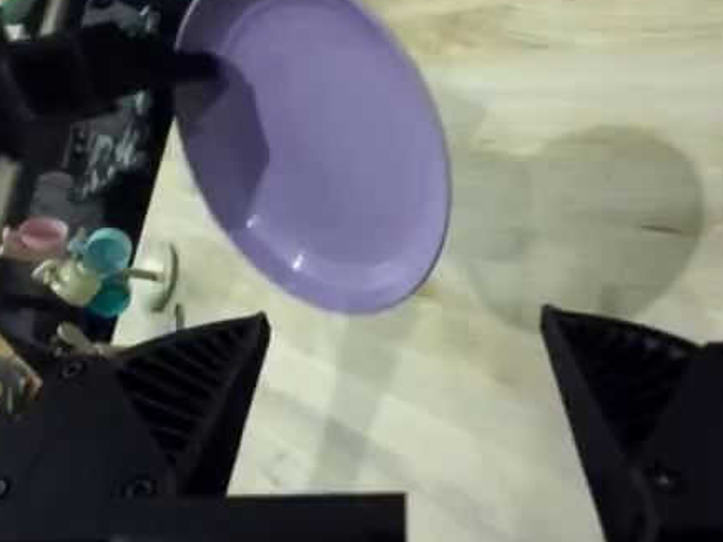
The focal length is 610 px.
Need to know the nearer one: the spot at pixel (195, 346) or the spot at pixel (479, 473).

The spot at pixel (195, 346)

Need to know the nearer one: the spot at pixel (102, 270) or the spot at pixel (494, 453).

The spot at pixel (494, 453)

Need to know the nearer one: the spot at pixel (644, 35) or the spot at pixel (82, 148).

The spot at pixel (644, 35)

